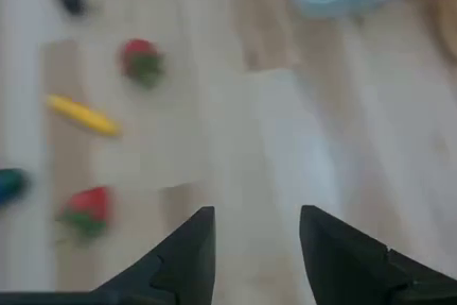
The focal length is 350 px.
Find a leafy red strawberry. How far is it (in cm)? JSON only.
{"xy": [141, 55], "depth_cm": 26.5}
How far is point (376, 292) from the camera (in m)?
0.062
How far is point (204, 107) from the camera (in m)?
0.282
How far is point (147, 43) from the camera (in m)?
0.272
